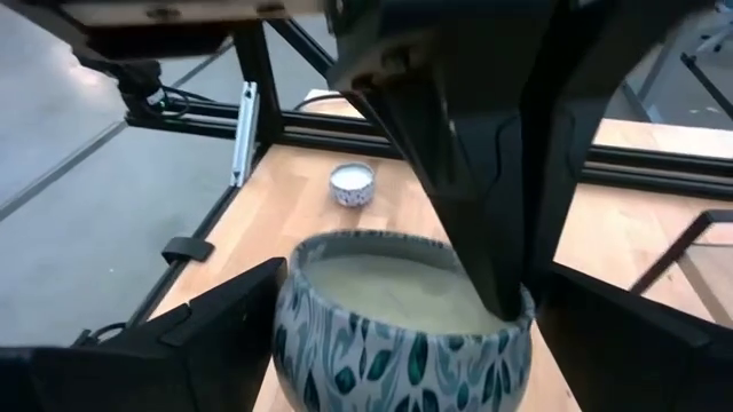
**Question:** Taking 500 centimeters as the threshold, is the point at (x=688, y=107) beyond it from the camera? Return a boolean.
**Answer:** False

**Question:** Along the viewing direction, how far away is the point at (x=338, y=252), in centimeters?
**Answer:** About 12.7 centimeters.

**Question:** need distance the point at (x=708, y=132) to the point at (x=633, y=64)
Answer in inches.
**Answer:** About 28.7 inches.

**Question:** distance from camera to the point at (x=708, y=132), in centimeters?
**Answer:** About 59.8 centimeters.

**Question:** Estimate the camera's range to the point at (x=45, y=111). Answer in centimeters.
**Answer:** About 252.0 centimeters.

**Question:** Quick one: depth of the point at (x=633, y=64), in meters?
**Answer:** About 0.076 meters.

